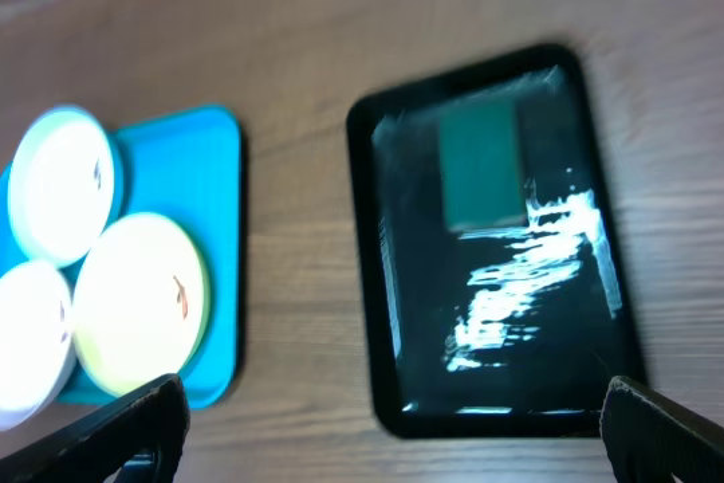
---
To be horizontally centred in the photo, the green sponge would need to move left.
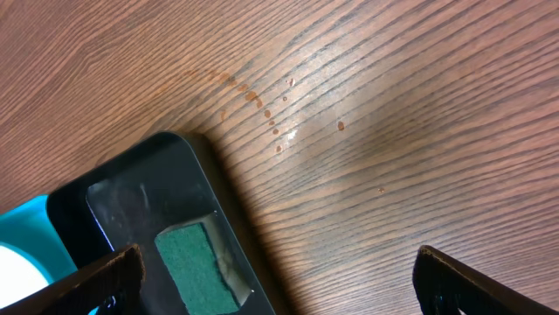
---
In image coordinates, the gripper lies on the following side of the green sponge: right.
